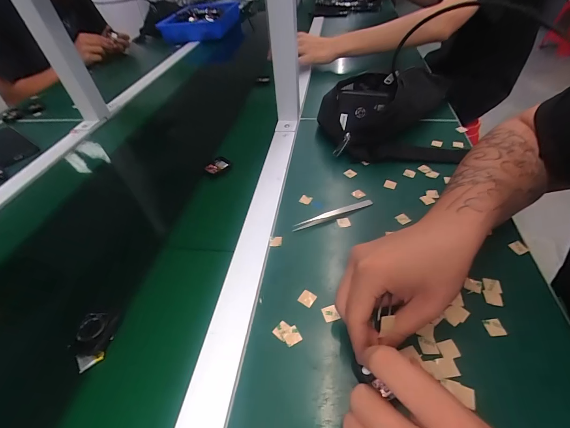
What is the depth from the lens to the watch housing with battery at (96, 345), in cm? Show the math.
Opposite edges: (107, 312), (79, 373)
True size parallel to the image plane ≈ 6.7 cm
Apparent size = √((107 − 79)² + (373 − 312)²) = 67 px
Focal length ≈ 280 px
Distance from the camera = focal length × true size ÷ apparent size = 280 × 6.7 ÷ 67 = 28.0 cm
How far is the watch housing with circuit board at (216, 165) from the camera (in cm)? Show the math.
Opposite edges: (208, 173), (227, 159)
True size parallel to the image plane ≈ 3.9 cm
Apparent size = √((227 − 208)² + (173 − 159)²) = 24 px
Distance from the camera = focal length × true size ÷ apparent size = 280 × 3.9 ÷ 24 = 45.5 cm
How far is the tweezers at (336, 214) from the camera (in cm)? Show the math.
Opposite edges: (293, 228), (371, 201)
True size parallel to the image plane ≈ 11.0 cm
Apparent size = √((371 − 293)² + (228 − 201)²) = 83 px
Distance from the camera = focal length × true size ÷ apparent size = 280 × 11.0 ÷ 83 = 37.1 cm
